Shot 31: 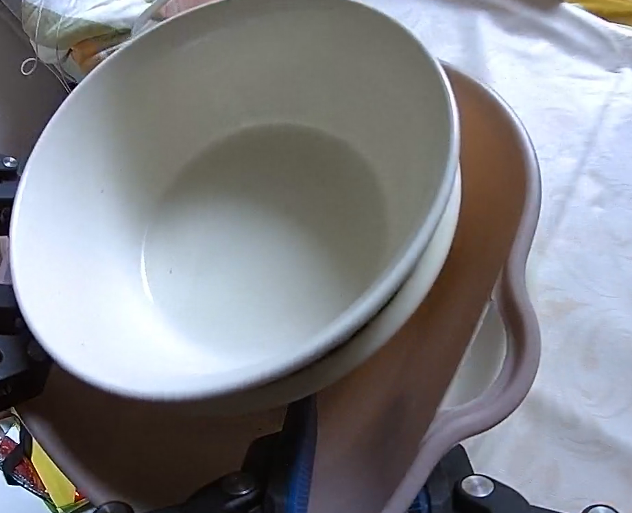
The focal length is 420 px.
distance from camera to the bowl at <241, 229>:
0.132 meters
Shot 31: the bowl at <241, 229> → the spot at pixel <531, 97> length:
0.188 meters
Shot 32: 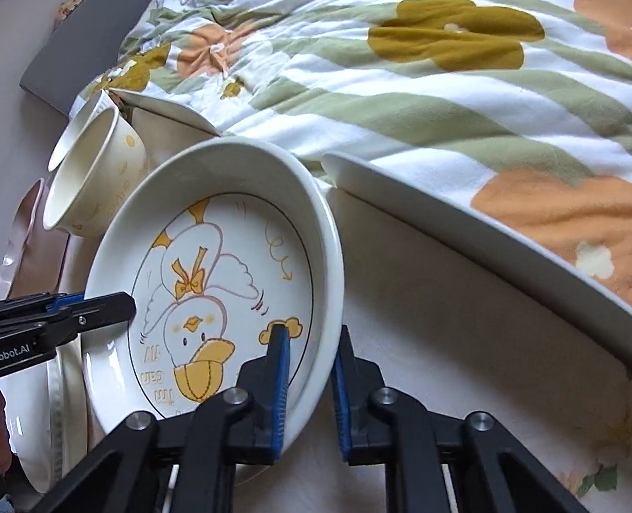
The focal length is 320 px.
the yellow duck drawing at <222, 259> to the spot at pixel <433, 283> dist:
0.103 meters
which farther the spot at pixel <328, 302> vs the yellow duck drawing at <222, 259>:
the yellow duck drawing at <222, 259>
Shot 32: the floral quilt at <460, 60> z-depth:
0.351 meters
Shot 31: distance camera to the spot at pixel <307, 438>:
0.091 meters
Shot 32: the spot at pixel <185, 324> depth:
0.154 meters
